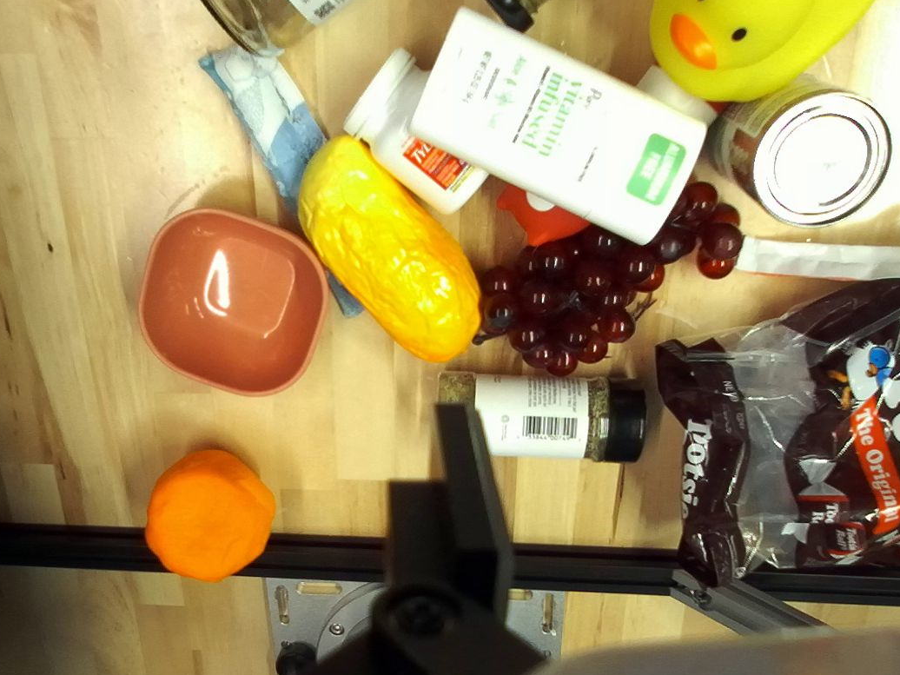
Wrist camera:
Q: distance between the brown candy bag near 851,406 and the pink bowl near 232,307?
31.3 cm
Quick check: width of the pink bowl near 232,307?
9.5 cm
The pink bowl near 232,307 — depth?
49.6 cm
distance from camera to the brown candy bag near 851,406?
43.9 cm
